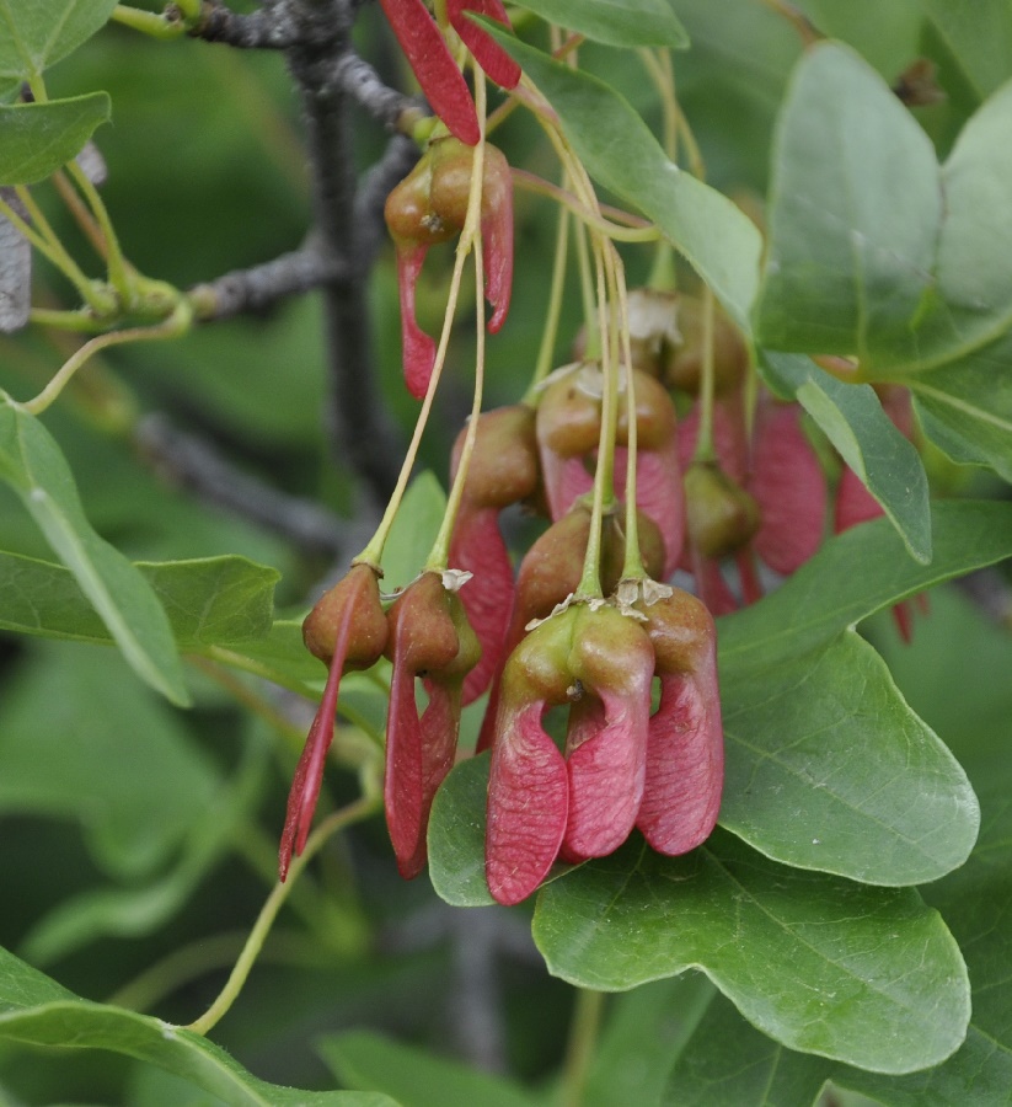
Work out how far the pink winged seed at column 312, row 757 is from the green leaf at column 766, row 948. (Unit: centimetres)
3.5 cm

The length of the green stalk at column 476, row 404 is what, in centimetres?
3.6 cm

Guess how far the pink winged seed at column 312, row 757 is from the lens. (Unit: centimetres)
14.9 cm

